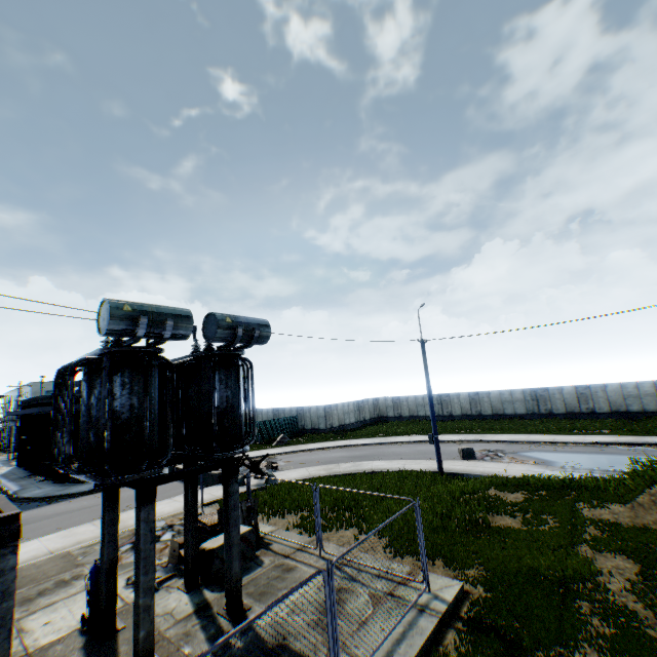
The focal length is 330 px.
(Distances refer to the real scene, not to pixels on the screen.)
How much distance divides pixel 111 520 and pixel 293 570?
17.5 ft

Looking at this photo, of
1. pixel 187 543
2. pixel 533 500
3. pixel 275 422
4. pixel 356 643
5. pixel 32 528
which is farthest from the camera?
pixel 275 422

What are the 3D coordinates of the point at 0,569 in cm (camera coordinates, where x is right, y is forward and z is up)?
(-539, 539, -395)

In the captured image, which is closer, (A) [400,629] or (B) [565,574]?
(A) [400,629]

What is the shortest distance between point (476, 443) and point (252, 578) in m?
22.8

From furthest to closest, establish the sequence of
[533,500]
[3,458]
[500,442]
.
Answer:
[3,458] → [500,442] → [533,500]

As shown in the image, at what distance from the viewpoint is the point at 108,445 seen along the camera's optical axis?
6.67 metres

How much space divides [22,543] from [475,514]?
18.6m

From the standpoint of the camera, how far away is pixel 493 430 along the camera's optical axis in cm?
3188

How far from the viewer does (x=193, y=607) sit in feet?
28.2

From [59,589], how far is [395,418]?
42177 mm

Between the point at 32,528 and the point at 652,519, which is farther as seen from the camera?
the point at 32,528

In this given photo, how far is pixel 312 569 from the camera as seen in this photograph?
992 centimetres

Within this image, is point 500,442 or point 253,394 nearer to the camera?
point 253,394

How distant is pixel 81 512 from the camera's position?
18219mm

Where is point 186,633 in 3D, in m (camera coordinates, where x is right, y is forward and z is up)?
(-3.31, 7.64, -7.10)

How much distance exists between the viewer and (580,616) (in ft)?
22.9

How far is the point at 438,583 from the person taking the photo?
8672 mm

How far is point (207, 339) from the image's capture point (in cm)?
871

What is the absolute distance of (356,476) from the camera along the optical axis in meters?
18.9

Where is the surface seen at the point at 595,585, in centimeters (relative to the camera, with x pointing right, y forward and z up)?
(619, 761, -595)

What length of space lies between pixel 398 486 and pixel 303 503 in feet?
15.4

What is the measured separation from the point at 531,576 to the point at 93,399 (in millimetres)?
11675
